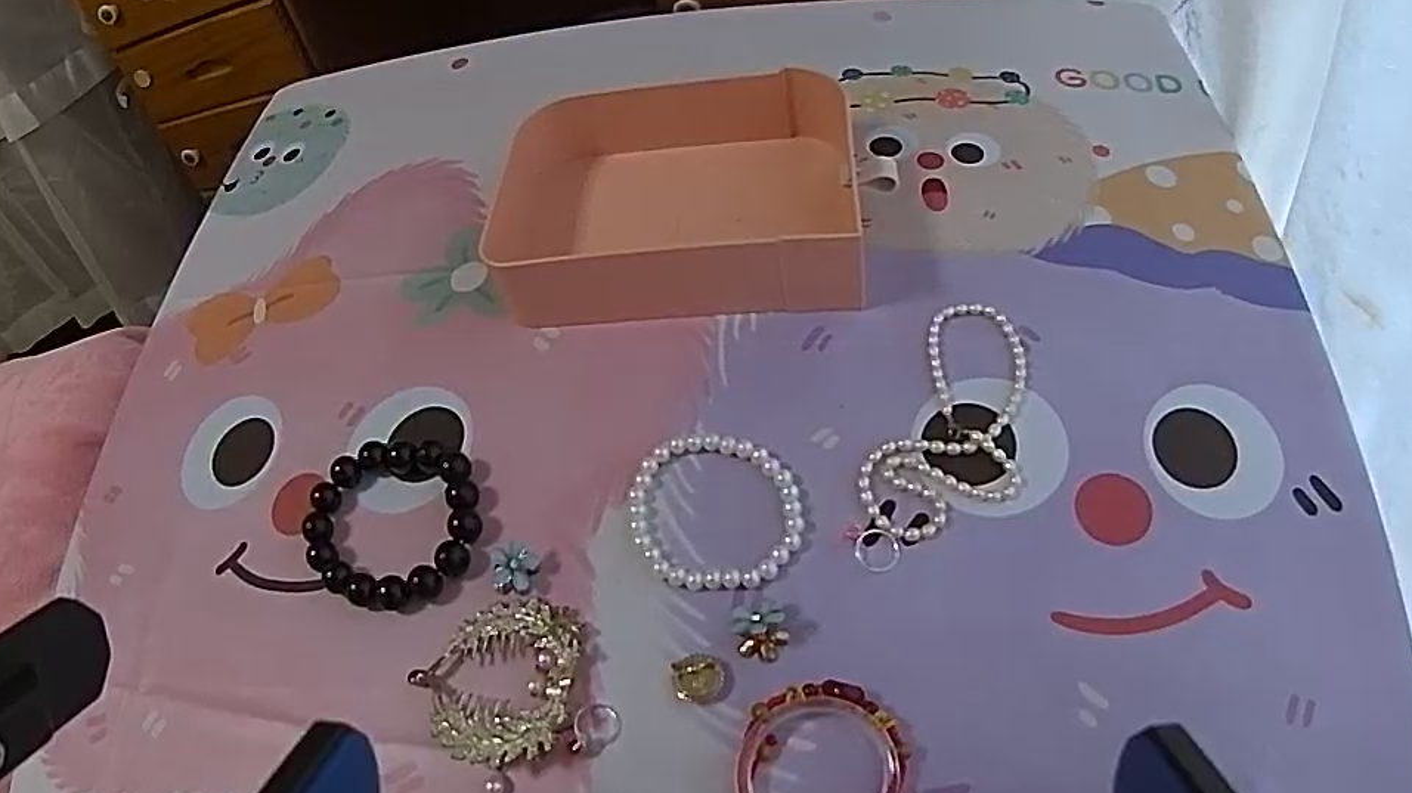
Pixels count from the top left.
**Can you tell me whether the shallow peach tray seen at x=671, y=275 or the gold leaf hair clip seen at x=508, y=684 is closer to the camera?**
gold leaf hair clip

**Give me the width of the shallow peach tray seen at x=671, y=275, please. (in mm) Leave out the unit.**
187

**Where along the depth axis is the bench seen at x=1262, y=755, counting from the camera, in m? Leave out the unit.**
0.289

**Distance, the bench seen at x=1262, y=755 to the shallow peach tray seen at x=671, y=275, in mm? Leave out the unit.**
321

